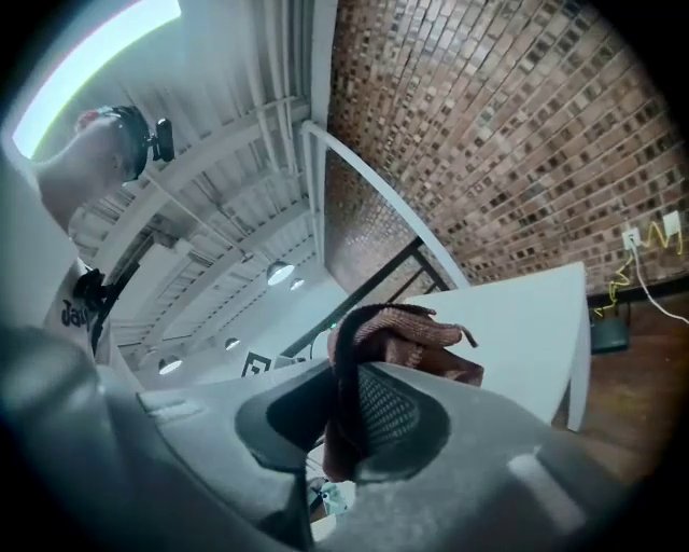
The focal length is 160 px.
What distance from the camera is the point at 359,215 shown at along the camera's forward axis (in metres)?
1.996

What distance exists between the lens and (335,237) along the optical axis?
325.8 centimetres

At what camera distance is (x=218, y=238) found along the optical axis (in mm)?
2186

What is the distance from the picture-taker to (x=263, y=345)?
485.2 centimetres

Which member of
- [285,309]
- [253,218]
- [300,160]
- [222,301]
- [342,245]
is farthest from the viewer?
[285,309]

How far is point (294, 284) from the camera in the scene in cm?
489.3

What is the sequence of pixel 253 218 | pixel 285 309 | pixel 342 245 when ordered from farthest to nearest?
pixel 285 309
pixel 342 245
pixel 253 218

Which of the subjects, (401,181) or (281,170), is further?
(281,170)

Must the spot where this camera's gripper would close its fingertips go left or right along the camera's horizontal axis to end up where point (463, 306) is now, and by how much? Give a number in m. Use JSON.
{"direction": "right", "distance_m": 0.355}

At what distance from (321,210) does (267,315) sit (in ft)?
13.150

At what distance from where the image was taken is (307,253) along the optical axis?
15.832 ft

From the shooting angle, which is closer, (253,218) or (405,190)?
(405,190)

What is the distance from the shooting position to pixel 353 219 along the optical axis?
2178mm

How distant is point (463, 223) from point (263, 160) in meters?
2.295

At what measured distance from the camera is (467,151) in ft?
2.045

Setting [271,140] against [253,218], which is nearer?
[271,140]

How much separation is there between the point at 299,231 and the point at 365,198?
2751mm

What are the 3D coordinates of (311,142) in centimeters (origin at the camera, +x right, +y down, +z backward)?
(-38.8, -148.9, -146.5)

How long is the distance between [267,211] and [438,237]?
2674mm

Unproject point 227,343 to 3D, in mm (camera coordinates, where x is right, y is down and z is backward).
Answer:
(-3661, 1983, -4163)

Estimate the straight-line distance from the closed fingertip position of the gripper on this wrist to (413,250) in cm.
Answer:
136.0

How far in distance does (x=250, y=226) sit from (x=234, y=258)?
0.636 metres

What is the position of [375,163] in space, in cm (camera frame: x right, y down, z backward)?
(23.9, -98.1, -120.9)

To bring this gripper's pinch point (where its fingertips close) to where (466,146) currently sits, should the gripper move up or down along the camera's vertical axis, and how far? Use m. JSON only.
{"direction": "up", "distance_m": 0.759}

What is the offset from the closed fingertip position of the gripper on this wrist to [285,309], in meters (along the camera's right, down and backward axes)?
(-2.040, 0.992, -5.108)

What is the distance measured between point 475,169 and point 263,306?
591.0 centimetres

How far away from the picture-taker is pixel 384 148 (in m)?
1.025
